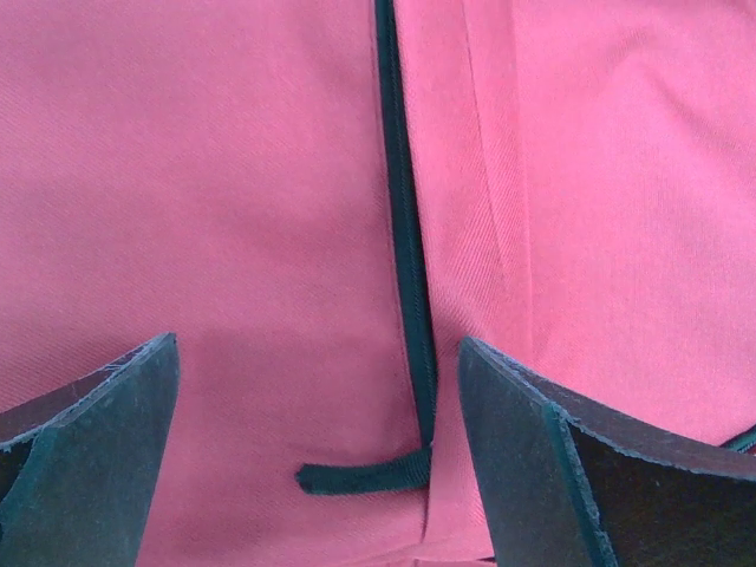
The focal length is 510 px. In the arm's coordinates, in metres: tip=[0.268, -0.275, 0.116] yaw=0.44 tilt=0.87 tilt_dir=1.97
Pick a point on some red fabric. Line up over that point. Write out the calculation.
Red fabric: pixel (98, 170)
Going straight down, the gripper lands at: (315, 343)
Offset right in the image ≈ -0.064 m
Offset up in the image ≈ 0.050 m
Image right, in the arm's axes = (cos(yaw), sin(yaw)) = (cos(0.44), sin(0.44)) = (0.905, 0.426)
Image up, in the arm's axes = (-sin(yaw), cos(yaw)) = (-0.426, 0.905)
Move = offset right × image right + offset up × image up = -0.064 × (0.905, 0.426) + 0.050 × (-0.426, 0.905) = (-0.079, 0.018) m
Goal = tip + move = (0.268, -0.275) + (-0.079, 0.018) = (0.189, -0.257) m
Distance to move = √((-0.079)² + 0.018²) = 0.081 m
Lined up to begin with (within 0.02 m)? 0.081 ≥ 0.02, so no
